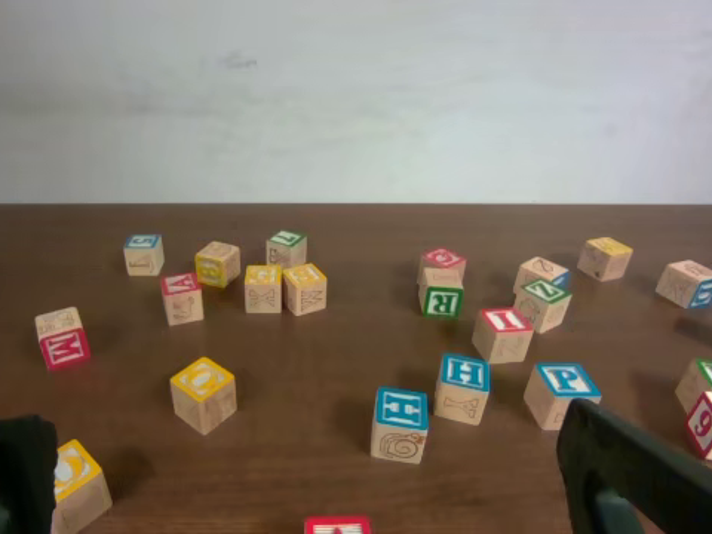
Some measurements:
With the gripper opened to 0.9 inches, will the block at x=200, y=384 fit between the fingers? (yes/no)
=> No
